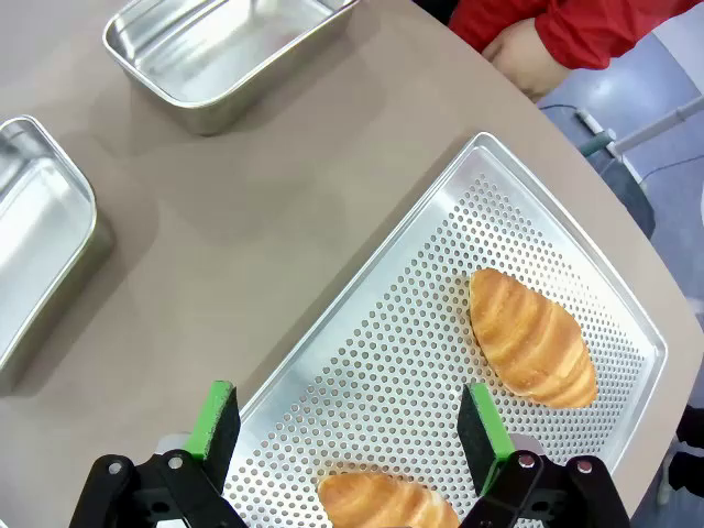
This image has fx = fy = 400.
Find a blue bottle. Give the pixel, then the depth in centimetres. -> I can't see the blue bottle here.
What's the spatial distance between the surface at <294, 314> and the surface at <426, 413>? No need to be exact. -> ~12 cm
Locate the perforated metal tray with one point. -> <374, 329>
